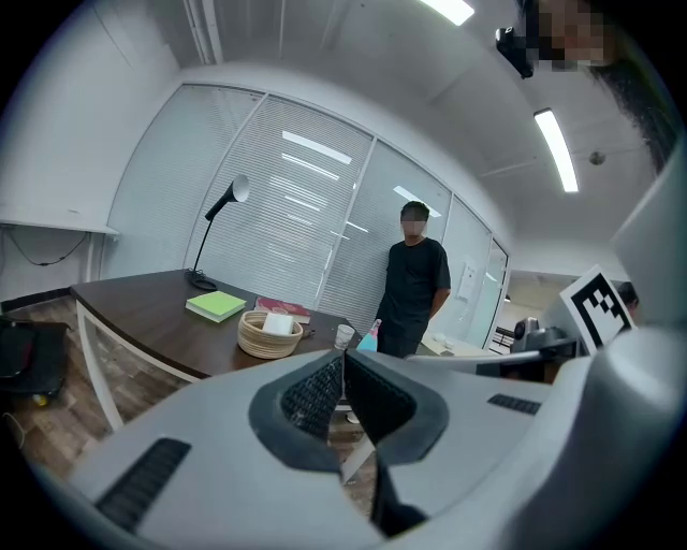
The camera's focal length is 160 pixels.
(1) Can you tell if the point at (x=356, y=149) is closer to the camera than the point at (x=256, y=221)?
(A) Yes
(B) No
Solution: (B)
(2) Give the depth of the point at (x=354, y=165) relative to the camera.
(A) 1.86 m
(B) 2.82 m
(C) 1.24 m
(D) 4.25 m
Solution: (C)
(3) Please compare the point at (x=207, y=192) and the point at (x=369, y=168) and say which is nearer to the camera.
(A) the point at (x=207, y=192)
(B) the point at (x=369, y=168)
Solution: (A)
(4) What depth does the camera see the point at (x=373, y=142) at?
(A) 0.87 m
(B) 1.25 m
Solution: (B)
(5) does the point at (x=395, y=167) sit further than 2 m away from the lens
(A) Yes
(B) No
Solution: (B)
(6) Checking: how far is the point at (x=369, y=168) from the point at (x=373, y=142)?
(A) 0.29 m
(B) 0.82 m
(C) 1.37 m
(D) 0.49 m
Solution: (A)
